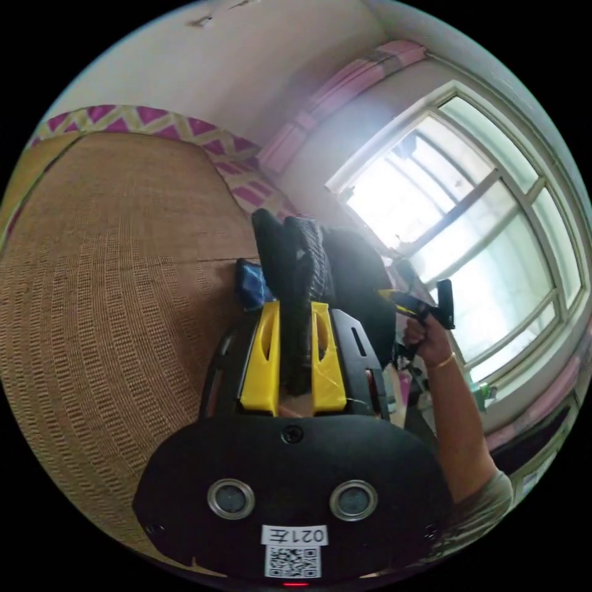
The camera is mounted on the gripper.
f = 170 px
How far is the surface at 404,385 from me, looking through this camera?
It's 66.8 centimetres away.
